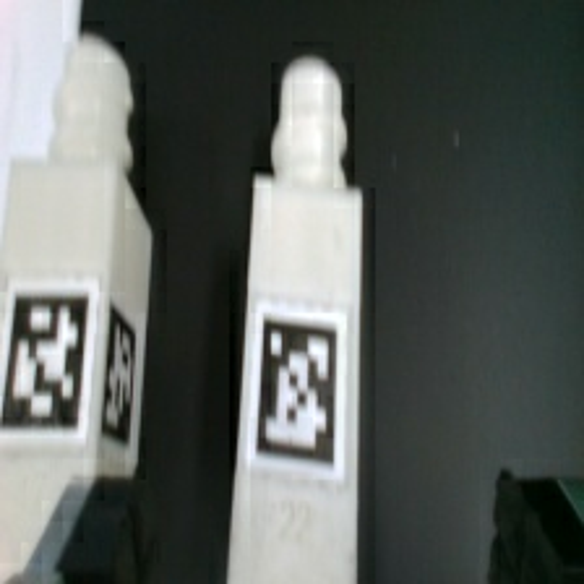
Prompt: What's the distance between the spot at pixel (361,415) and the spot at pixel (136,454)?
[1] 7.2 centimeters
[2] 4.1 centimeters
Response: [1] 7.2 centimeters

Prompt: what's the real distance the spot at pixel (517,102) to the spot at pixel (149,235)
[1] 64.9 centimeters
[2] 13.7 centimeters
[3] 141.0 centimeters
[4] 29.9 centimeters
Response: [2] 13.7 centimeters

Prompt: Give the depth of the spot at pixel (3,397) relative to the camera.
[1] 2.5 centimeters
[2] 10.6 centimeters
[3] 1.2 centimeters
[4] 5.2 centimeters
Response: [2] 10.6 centimeters

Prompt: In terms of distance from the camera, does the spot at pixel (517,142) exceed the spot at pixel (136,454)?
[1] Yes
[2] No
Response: [1] Yes

